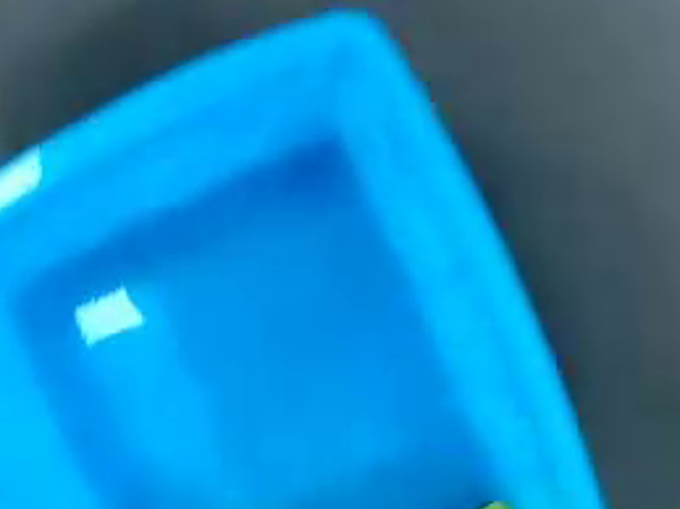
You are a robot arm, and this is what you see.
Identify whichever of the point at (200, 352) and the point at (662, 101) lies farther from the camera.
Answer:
The point at (662, 101) is further away.
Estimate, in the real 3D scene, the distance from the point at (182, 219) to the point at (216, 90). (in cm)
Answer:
Somewhere around 7.1 centimeters.
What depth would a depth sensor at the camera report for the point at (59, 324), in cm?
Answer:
That's 19.4 centimeters.
